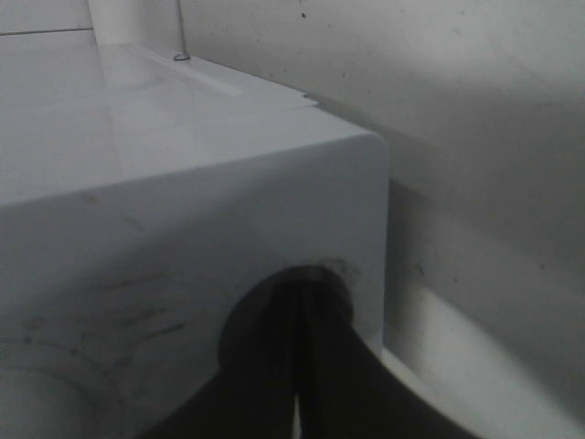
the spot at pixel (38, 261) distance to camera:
0.074 m
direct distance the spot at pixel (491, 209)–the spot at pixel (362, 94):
0.053 m
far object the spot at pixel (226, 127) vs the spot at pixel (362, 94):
the spot at pixel (362, 94)
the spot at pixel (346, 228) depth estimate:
0.100 m
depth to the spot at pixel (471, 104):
0.097 m
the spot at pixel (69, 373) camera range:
0.082 m
